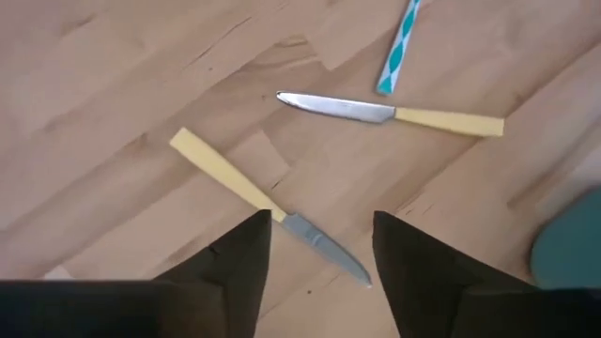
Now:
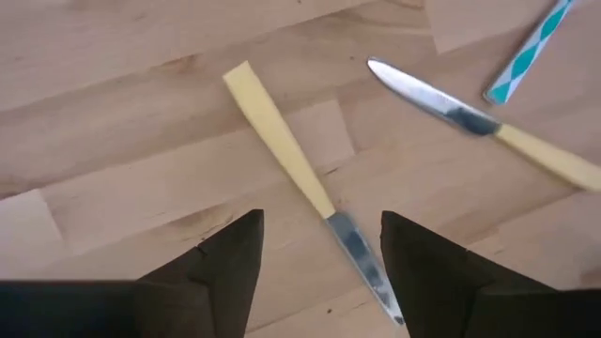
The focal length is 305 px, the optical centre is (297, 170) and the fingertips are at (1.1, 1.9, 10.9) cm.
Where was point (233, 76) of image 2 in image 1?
[177, 140]
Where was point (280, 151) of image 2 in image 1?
[231, 183]
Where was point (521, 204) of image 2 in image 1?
[436, 163]
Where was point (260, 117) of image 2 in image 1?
[207, 163]
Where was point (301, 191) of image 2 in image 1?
[256, 207]
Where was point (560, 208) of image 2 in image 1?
[469, 158]
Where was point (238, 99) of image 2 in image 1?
[187, 155]
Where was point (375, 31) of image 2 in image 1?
[275, 71]
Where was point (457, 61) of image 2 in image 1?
[346, 72]
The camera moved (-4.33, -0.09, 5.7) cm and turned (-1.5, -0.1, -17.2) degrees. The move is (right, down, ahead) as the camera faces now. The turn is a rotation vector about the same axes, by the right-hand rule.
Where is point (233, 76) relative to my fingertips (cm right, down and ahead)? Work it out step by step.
In image 1: (177, 140)
Lens distortion: small
Without the rotation = (177, 140) rotated by (1.5, 0.1, 17.2) degrees = (193, 98)
Disparity in x = 193 − 233 = -40 px
Pixels from centre = 193 − 297 = -104 px
Depth = (focal length × move right − pixels from centre × move ahead) / disparity = (305 × (-4.33) − (-104) × 5.7) / (-40) = (-1320.65 − (-592.8)) / (-40) = -727.85 / (-40) = 18.2 cm
Right of the camera = (x − centre x) × depth / focal length = (233 − 297) × 18.2 / 305 = -3.8 cm
Down from the camera = (y − centre y) × depth / focal length = (76 − 170) × 18.2 / 305 = -5.6 cm
From the fingertips = (right, down, depth) − fingertips = (-3.8, -5.6, 18.2) − (1.1, 1.9, 10.9) = (-4.9, -7.5, 7.3) cm
Between the fingers? no
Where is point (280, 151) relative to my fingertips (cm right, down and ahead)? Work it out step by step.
In image 1: (231, 183)
Lens distortion: small
Without the rotation = (231, 183) rotated by (1.5, 0.1, 17.2) degrees = (232, 155)
Disparity in x = 232 − 280 = -48 px
Pixels from centre = 232 − 297 = -65 px
Depth = (focal length × move right − pixels from centre × move ahead) / disparity = (305 × (-4.33) − (-65) × 5.7) / (-48) = (-1320.65 − (-370.5)) / (-48) = -950.15 / (-48) = 19.8 cm
Right of the camera = (x − centre x) × depth / focal length = (280 − 297) × 19.8 / 305 = -1.1 cm
Down from the camera = (y − centre y) × depth / focal length = (151 − 170) × 19.8 / 305 = -1.2 cm
From the fingertips = (right, down, depth) − fingertips = (-1.1, -1.2, 19.8) − (1.1, 1.9, 10.9) = (-2.2, -3.1, 8.9) cm
Between the fingers? no
